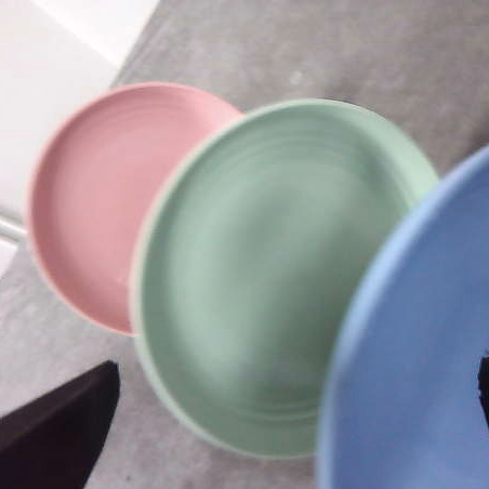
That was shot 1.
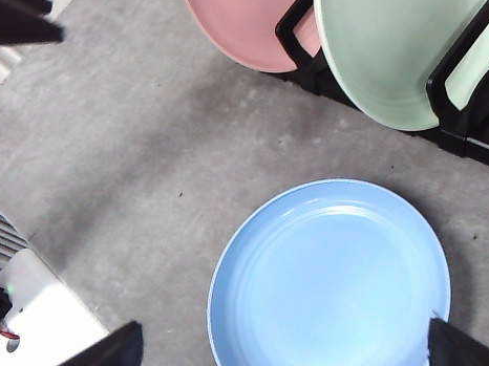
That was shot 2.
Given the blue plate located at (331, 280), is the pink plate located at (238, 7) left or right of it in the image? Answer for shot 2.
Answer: left
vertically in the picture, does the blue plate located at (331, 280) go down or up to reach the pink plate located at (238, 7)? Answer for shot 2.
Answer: up
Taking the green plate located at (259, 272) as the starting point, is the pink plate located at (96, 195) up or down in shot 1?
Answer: up
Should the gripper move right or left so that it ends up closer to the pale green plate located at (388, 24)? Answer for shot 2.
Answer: right
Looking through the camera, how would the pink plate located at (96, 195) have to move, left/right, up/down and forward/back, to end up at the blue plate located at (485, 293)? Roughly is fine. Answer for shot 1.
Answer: right: 23 centimetres; down: 6 centimetres; back: 20 centimetres
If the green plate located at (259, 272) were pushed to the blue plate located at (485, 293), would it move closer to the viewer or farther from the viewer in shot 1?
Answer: closer
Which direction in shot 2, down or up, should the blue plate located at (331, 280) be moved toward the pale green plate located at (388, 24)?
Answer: up
